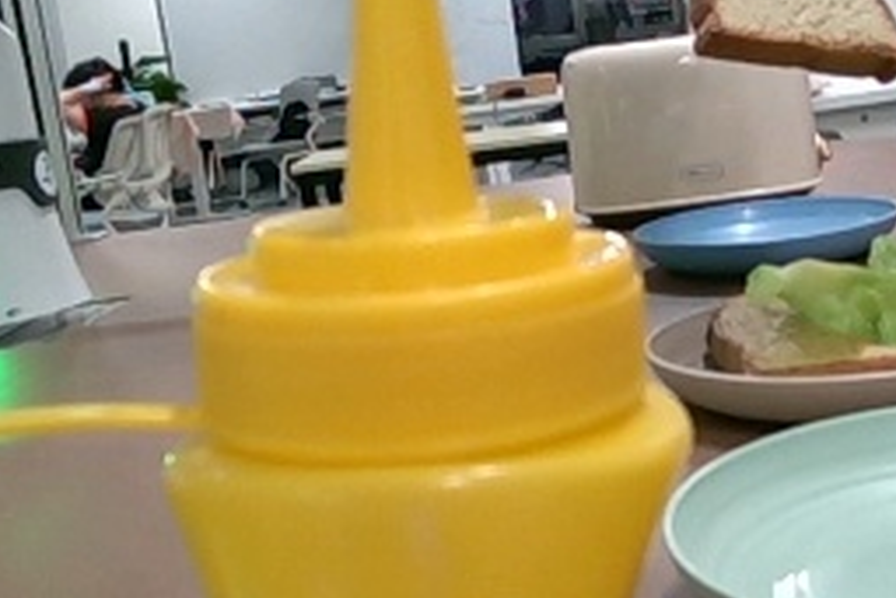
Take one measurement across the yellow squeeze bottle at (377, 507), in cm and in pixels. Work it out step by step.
Real size ≈ 3.6 cm
Endpoints: (182, 448), (630, 584)
Size in the image = sqrt((630 - 182)^2 + (584 - 448)^2) = 468 px
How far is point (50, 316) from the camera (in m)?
1.086
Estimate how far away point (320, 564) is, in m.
0.094
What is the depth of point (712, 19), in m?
0.729
